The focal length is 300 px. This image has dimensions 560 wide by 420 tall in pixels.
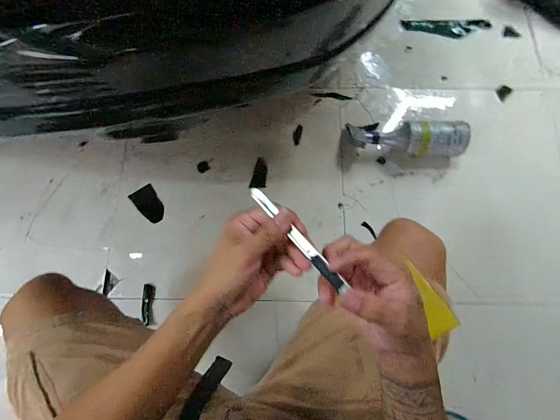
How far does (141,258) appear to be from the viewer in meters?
0.741

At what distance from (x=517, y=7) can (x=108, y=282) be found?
1.462 metres

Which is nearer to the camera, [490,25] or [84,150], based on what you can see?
[84,150]

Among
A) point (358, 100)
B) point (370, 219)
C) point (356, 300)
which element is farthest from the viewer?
point (358, 100)

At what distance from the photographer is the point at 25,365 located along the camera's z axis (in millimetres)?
392

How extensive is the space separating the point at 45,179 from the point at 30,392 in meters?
0.611

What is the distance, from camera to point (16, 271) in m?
0.743

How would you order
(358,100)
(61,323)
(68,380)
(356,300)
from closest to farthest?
(356,300) → (68,380) → (61,323) → (358,100)

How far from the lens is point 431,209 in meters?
0.785

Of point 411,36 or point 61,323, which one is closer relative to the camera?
point 61,323

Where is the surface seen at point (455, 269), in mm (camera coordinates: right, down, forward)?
(449, 151, 756)

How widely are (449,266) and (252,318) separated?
52.2cm

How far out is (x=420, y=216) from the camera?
774 mm

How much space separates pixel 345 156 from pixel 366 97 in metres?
0.212

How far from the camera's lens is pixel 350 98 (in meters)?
0.867

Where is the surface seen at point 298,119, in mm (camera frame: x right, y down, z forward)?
(53, -255, 838)

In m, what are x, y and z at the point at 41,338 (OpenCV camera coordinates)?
(-0.331, 0.179, 0.412)

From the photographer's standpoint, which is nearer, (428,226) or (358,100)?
(428,226)

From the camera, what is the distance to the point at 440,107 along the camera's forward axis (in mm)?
870

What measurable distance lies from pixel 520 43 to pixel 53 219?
1.429 m

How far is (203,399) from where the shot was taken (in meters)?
0.416

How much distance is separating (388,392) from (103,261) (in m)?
0.710

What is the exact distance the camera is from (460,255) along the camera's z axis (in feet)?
2.430
